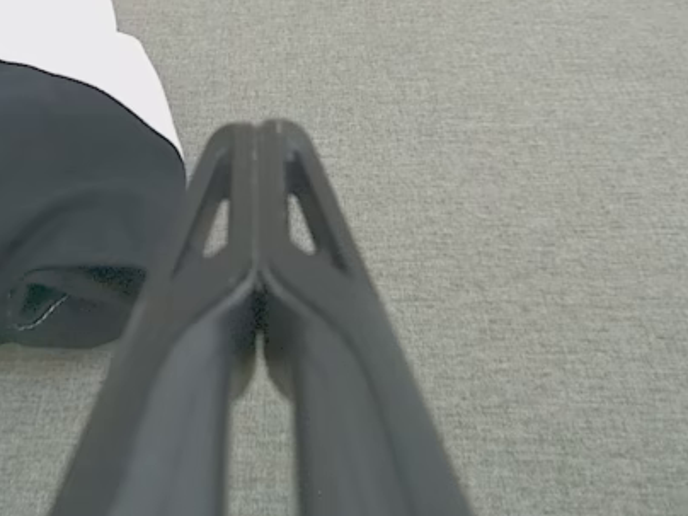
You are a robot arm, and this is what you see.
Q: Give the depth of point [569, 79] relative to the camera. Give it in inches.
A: The depth is 13.8 in.
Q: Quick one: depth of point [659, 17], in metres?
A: I'd estimate 0.386 m.
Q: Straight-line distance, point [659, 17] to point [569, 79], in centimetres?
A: Estimated: 7.1 cm.
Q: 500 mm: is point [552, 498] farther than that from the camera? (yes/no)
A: No
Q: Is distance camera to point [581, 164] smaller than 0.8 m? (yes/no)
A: Yes
